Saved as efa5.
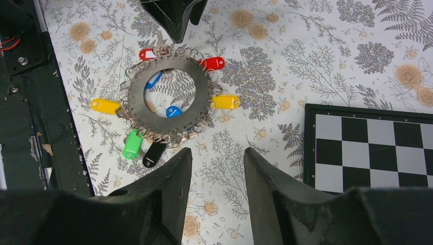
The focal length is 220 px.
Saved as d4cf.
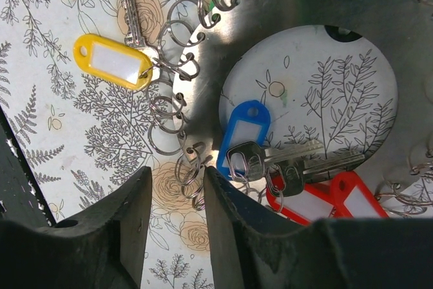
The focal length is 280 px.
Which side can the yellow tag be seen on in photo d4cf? left
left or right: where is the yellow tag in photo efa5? left
